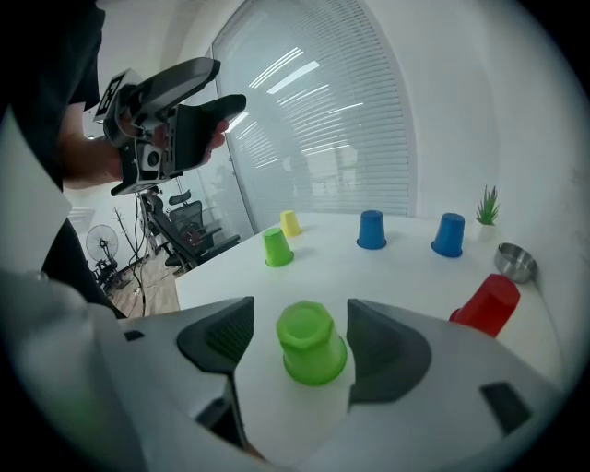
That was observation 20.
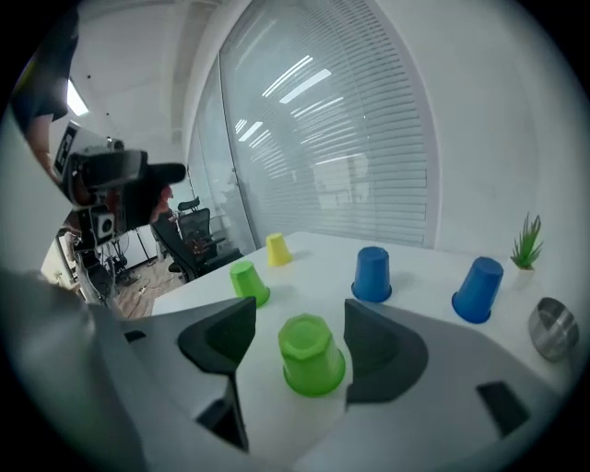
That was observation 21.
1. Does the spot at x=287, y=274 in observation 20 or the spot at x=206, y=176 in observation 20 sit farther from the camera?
The spot at x=206, y=176 in observation 20
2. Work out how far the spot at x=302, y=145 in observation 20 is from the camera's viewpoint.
57.1 centimeters
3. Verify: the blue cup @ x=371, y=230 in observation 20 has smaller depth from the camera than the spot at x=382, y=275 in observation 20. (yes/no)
No
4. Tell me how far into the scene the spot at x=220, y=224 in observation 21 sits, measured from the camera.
182.6 centimeters
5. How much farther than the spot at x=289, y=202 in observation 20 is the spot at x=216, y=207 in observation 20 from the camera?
77.2 centimeters
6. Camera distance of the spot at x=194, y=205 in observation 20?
166.1 centimeters
